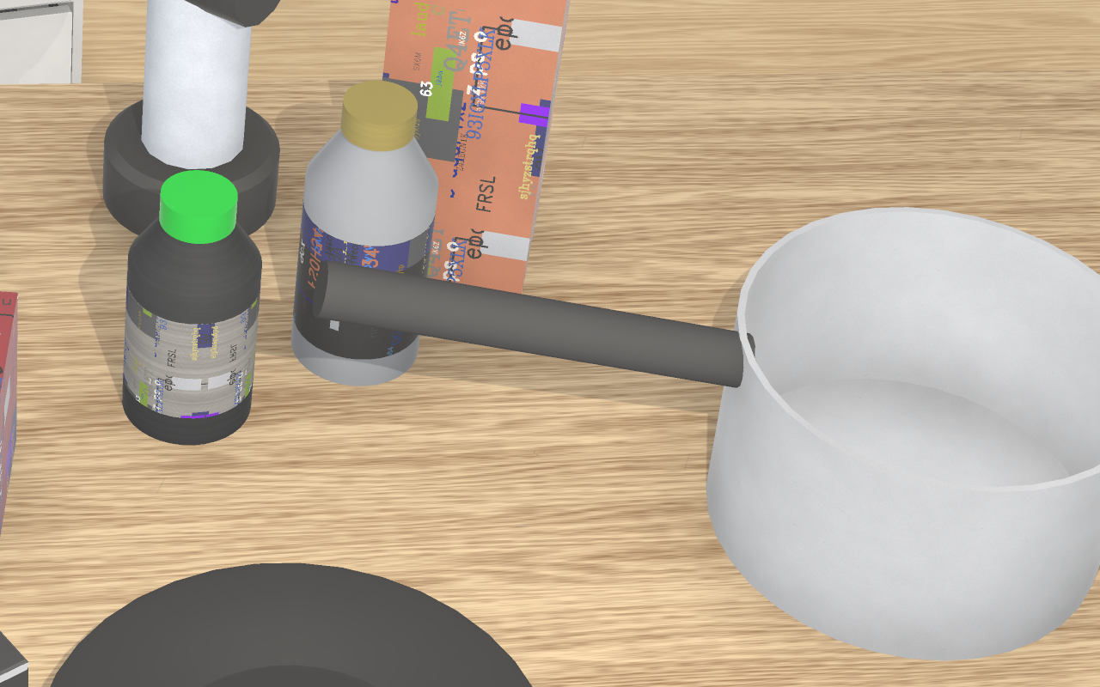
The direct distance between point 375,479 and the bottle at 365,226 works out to 0.1 metres.
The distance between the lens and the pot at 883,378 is 1.3 metres.
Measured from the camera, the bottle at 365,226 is 1.2 metres away.
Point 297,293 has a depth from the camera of 1.3 metres.
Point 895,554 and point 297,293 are 0.3 metres apart.
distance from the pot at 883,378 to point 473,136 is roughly 0.2 metres
